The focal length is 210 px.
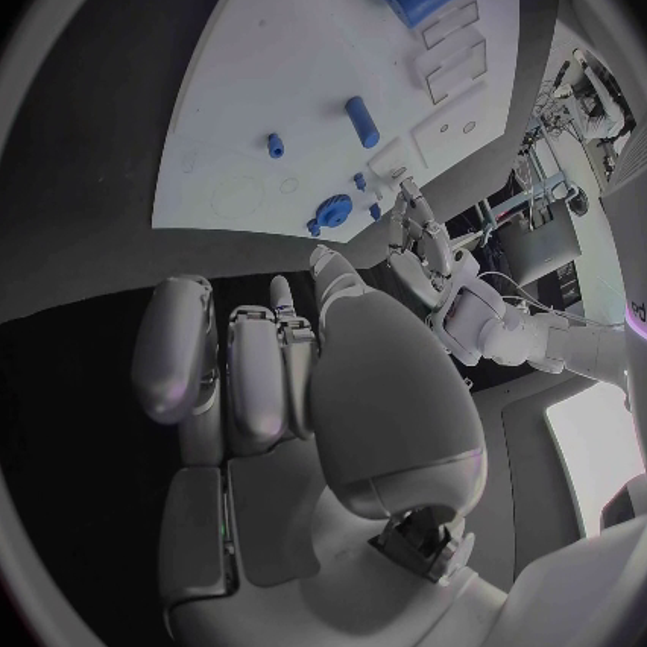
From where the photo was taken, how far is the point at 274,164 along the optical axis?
0.594ft

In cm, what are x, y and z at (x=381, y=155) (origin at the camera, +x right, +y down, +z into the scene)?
(7.3, -16.9, 21.7)

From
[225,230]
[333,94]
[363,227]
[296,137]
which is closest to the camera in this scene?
[333,94]

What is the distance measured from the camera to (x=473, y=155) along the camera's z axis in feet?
0.904

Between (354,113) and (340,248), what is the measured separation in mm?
366

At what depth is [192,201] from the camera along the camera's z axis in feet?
0.564

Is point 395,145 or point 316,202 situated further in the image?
point 316,202

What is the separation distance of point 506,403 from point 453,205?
2.294m

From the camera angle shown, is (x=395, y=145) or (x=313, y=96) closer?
(x=313, y=96)

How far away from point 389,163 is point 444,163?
136mm

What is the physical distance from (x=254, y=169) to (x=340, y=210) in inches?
5.92

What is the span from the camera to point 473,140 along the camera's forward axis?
0.715 ft

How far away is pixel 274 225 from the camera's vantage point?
28.5cm

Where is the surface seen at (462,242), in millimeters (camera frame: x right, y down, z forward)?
(1097, -509, 1335)

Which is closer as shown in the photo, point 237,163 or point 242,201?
point 237,163

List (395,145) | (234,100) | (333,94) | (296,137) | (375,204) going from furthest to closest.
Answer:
1. (375,204)
2. (395,145)
3. (296,137)
4. (333,94)
5. (234,100)

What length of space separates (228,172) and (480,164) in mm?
486

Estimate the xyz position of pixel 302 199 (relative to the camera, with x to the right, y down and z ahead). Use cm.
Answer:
(-2.9, -13.4, 25.7)

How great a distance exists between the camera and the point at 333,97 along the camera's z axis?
0.122m

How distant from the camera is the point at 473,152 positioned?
0.834ft

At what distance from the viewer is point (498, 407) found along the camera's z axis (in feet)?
5.668

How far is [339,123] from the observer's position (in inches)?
5.85

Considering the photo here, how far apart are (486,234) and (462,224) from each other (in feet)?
3.587
